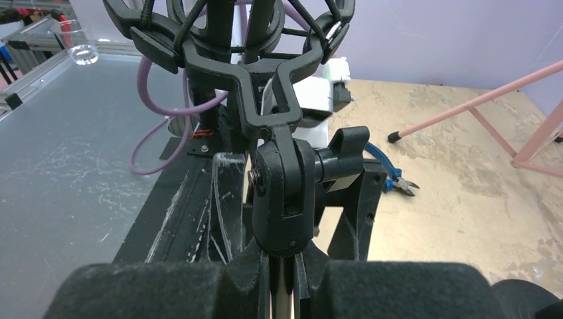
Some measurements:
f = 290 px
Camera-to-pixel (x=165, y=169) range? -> 53.2 cm
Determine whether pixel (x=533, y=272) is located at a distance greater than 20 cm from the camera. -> Yes
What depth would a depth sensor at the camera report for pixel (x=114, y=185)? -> 50.0 cm
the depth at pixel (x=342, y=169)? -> 12.3 cm
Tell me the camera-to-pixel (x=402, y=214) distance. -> 48.3 cm
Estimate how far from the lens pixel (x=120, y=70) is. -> 78.4 cm
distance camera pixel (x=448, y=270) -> 3.3 cm
